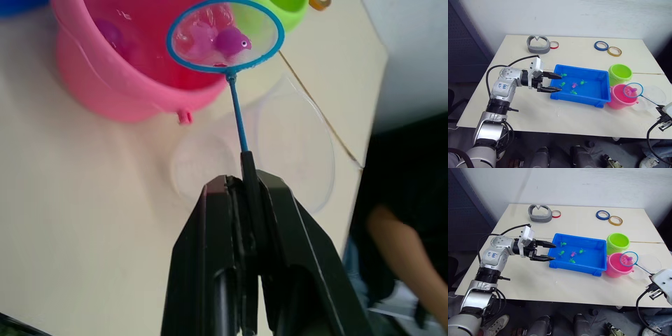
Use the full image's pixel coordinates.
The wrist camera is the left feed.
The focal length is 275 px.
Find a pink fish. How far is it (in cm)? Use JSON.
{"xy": [231, 41], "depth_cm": 17.1}
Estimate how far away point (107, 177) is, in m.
0.207
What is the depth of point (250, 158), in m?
0.089
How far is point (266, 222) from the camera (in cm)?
6.8
